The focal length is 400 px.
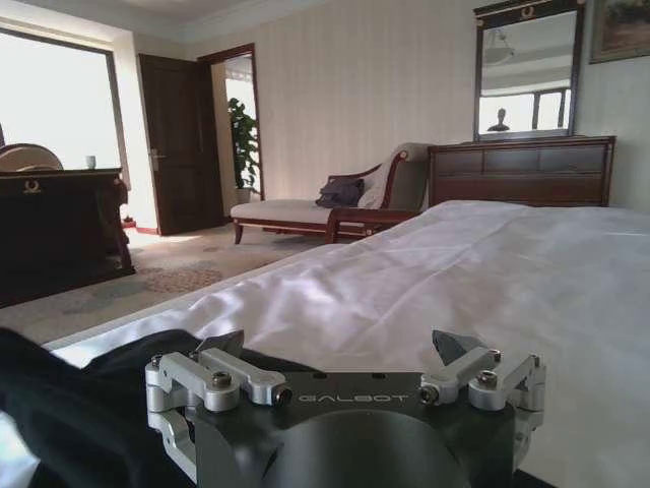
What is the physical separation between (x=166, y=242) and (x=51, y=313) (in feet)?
6.449

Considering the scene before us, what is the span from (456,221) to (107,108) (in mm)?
4686

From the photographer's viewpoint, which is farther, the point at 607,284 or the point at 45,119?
the point at 45,119

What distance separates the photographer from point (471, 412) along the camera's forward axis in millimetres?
121

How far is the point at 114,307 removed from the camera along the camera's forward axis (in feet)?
7.773

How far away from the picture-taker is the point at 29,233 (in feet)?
8.849

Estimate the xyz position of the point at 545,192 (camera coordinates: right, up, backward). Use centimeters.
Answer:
(149.7, 36.3, -262.3)

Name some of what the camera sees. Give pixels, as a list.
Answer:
- black fabric [71, 407]

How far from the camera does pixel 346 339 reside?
0.410m

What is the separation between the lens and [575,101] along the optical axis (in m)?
2.798

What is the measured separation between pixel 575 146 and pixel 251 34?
11.217ft

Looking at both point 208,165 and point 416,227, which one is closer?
point 416,227

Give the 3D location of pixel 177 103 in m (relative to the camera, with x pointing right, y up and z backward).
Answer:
(-1.663, 1.674, -4.597)

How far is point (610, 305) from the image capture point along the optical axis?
18.28 inches

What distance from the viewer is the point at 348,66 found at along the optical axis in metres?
3.745

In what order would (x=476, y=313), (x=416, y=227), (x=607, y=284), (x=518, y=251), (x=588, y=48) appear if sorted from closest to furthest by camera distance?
(x=476, y=313) → (x=607, y=284) → (x=518, y=251) → (x=416, y=227) → (x=588, y=48)

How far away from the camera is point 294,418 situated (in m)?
0.116

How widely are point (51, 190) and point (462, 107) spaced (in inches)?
121.01
